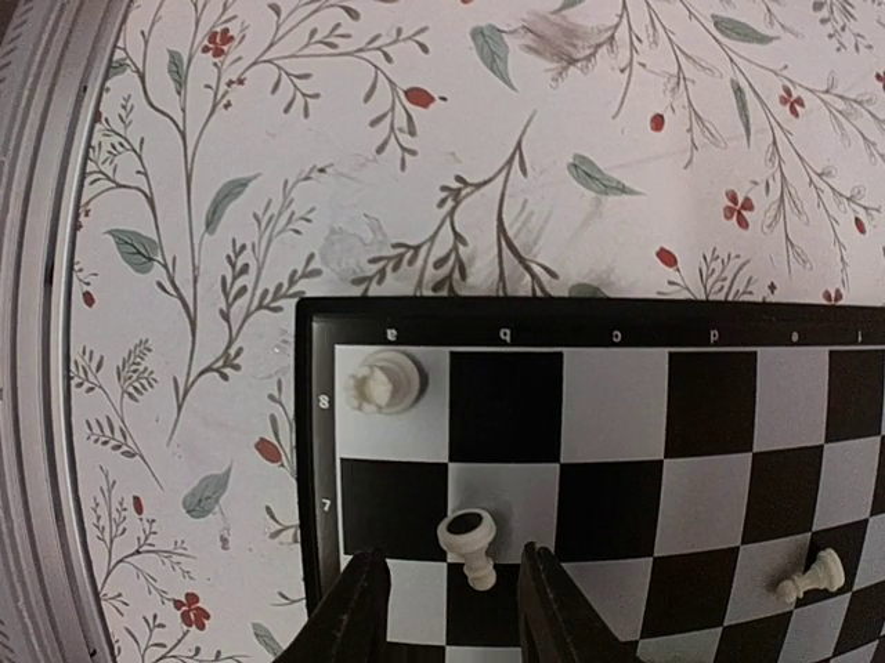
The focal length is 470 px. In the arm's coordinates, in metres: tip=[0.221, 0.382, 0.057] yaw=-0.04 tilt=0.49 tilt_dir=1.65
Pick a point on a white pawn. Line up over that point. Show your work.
White pawn: at (470, 544)
Going straight down, the gripper lands at: (457, 524)
Error right in the picture ~ 0.004 m
Error up in the picture ~ -0.006 m
Picture right, in the arm's axes = (cos(yaw), sin(yaw)) = (cos(-0.04), sin(-0.04)) = (0.999, -0.040)
Picture up, in the arm's axes = (-sin(yaw), cos(yaw)) = (0.040, 0.999)
Move = error right * picture right + error up * picture up = 0.004 * (0.999, -0.040) + (-0.006) * (0.040, 0.999) = (0.004, -0.006) m
Goal = tip + move = (0.221, 0.382) + (0.004, -0.006) = (0.225, 0.376) m
Length of the move = sqrt(0.004**2 + (-0.006)**2) = 0.007 m
Already lined up (within 0.02 m)? 0.007 < 0.02, so yes
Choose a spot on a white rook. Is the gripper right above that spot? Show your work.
White rook: at (385, 381)
Going straight down, the gripper lands at: (457, 524)
Error right in the picture ~ -0.015 m
Error up in the picture ~ 0.041 m
Picture right, in the arm's axes = (cos(yaw), sin(yaw)) = (cos(-0.04), sin(-0.04)) = (0.999, -0.040)
Picture up, in the arm's axes = (-sin(yaw), cos(yaw)) = (0.040, 0.999)
Move = error right * picture right + error up * picture up = -0.015 * (0.999, -0.040) + 0.041 * (0.040, 0.999) = (-0.013, 0.042) m
Goal = tip + move = (0.221, 0.382) + (-0.013, 0.042) = (0.208, 0.424) m
Length of the move = sqrt((-0.013)**2 + 0.042**2) = 0.044 m
Lined up (within 0.02 m)? 0.044 >= 0.02, so no
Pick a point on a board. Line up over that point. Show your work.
Board: at (609, 410)
Going straight down, the gripper lands at: (457, 524)
Error right in the picture ~ 0.043 m
Error up in the picture ~ 0.030 m
Picture right, in the arm's axes = (cos(yaw), sin(yaw)) = (cos(-0.04), sin(-0.04)) = (0.999, -0.040)
Picture up, in the arm's axes = (-sin(yaw), cos(yaw)) = (0.040, 0.999)
Move = error right * picture right + error up * picture up = 0.043 * (0.999, -0.040) + 0.030 * (0.040, 0.999) = (0.044, 0.028) m
Goal = tip + move = (0.221, 0.382) + (0.044, 0.028) = (0.265, 0.410) m
Length of the move = sqrt(0.044**2 + 0.028**2) = 0.052 m
Already lined up (within 0.02 m)? 0.052 >= 0.02, so no
